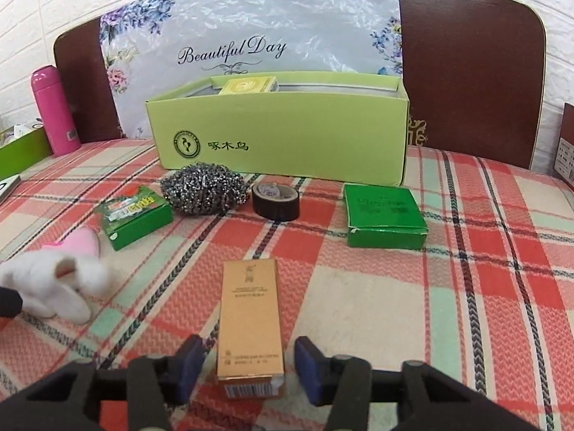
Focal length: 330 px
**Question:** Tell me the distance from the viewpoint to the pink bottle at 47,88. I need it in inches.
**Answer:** around 18.8 inches

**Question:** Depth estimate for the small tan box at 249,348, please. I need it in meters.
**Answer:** around 0.134 meters

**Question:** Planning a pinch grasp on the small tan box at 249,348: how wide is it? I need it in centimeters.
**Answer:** around 2.6 centimeters

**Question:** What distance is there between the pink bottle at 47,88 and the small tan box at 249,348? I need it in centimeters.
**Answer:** around 64.0 centimeters

